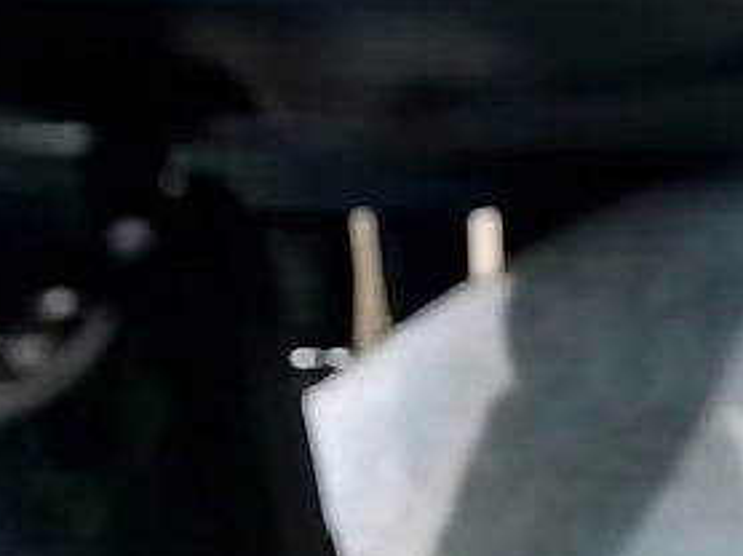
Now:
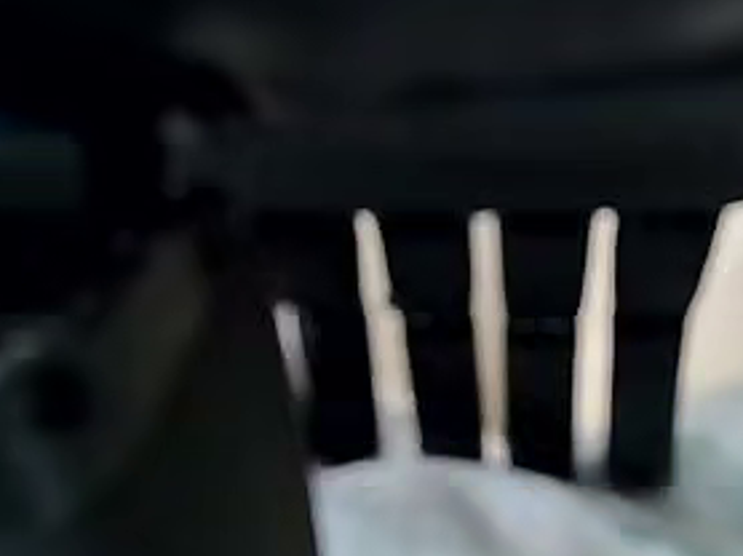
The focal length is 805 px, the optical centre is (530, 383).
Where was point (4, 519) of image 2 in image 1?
on the gripper
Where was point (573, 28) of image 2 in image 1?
on the gripper
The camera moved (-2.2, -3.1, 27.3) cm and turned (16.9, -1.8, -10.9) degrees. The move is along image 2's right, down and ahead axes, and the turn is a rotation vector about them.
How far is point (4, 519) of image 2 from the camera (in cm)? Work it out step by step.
Match in image 1: it moves with the camera, so can't triangulate
Estimated depth ≈ 6.0 cm
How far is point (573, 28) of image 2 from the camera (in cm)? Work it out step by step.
Match in image 1: it moves with the camera, so can't triangulate
Estimated depth ≈ 5.3 cm
